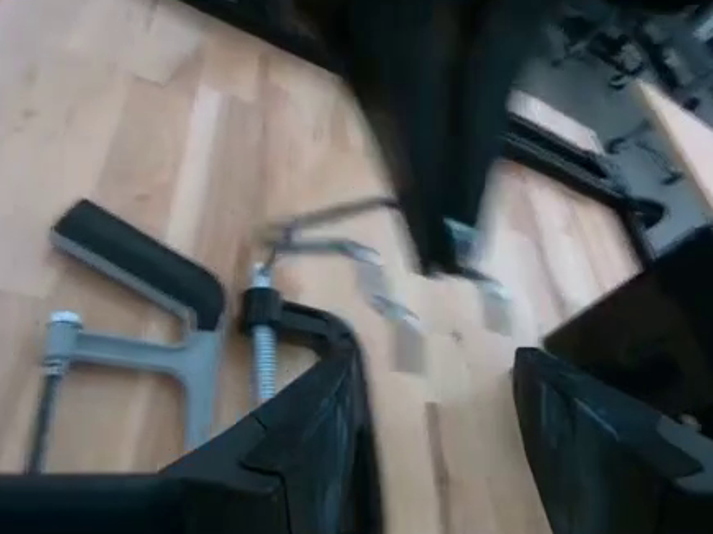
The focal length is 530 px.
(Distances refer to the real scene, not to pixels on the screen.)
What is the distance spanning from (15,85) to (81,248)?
0.129 meters

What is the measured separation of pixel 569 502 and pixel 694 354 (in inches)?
9.51

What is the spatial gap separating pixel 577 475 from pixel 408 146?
0.072 m

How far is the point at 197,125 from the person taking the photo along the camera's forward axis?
0.387 m

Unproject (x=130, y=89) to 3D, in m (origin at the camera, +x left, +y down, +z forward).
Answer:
(0.154, -0.122, 0.372)

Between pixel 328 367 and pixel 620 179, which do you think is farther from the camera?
pixel 620 179

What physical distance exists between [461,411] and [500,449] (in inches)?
1.51

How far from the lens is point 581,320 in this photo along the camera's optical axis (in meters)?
0.336

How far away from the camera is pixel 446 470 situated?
0.328 m

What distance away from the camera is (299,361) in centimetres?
31.8

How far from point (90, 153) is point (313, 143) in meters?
0.175

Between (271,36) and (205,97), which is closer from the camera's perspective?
(205,97)

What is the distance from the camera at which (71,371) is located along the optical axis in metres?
0.252

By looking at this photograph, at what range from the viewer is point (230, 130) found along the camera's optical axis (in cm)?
40.1

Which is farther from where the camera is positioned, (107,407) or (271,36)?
(271,36)

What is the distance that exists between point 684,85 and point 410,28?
11.943 ft

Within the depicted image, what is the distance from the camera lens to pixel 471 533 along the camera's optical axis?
31.1 centimetres

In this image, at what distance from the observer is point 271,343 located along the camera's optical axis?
11.54 inches

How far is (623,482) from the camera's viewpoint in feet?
0.208

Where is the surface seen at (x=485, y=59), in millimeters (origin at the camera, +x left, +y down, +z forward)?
(-28, -44, 112)

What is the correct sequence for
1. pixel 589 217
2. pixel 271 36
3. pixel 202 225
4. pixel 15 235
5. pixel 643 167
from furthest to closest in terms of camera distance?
1. pixel 643 167
2. pixel 589 217
3. pixel 271 36
4. pixel 202 225
5. pixel 15 235

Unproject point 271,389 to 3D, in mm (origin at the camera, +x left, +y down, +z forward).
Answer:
(44, 64, 280)

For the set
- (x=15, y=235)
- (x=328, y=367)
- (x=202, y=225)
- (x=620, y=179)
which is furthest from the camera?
(x=620, y=179)
